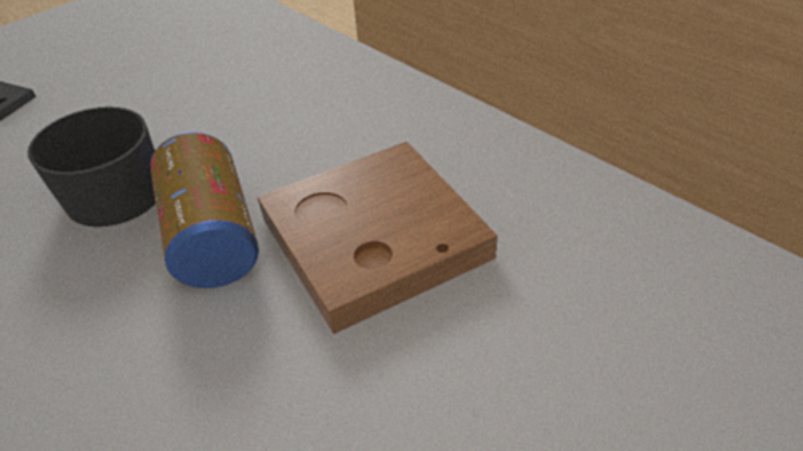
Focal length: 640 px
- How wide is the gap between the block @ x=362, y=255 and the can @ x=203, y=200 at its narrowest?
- 1.0 cm
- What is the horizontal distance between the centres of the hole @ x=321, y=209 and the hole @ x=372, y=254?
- 6.8 cm
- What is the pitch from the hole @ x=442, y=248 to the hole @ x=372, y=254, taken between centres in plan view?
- 5.2 cm
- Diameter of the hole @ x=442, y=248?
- 1.0 cm
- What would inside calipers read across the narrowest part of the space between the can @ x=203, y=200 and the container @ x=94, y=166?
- 0.6 cm
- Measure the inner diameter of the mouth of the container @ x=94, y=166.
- 8.7 cm
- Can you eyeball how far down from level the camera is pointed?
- 44 deg
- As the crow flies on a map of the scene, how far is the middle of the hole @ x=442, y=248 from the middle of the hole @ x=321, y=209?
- 10.6 cm
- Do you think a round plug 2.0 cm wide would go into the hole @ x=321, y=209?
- yes
